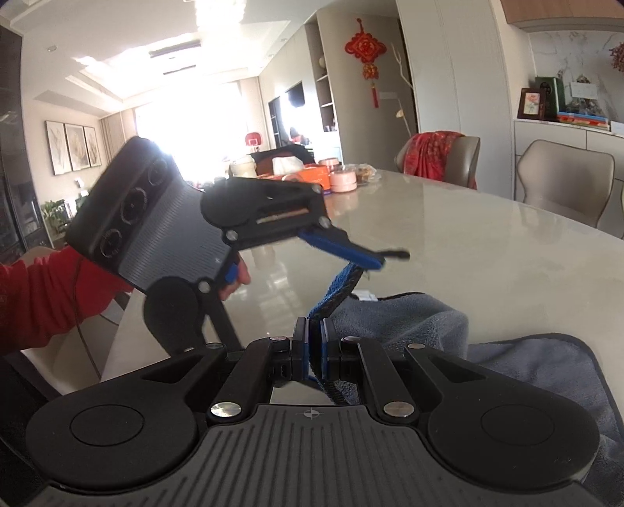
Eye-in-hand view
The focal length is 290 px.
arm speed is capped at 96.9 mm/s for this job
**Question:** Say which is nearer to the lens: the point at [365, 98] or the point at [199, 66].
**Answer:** The point at [365, 98].

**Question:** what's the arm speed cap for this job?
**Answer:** 96.9 mm/s

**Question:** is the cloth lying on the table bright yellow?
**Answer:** no, it's grey

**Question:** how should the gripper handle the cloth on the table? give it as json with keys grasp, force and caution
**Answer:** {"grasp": "pinch an edge or a raised fold", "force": "light but firm", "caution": "lift slowly so it doesn't slip or drag other things along"}

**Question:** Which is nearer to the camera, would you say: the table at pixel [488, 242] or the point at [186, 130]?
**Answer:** The table at pixel [488, 242].

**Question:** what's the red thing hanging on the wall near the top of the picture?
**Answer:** a decorative hanging ornament with a tassel

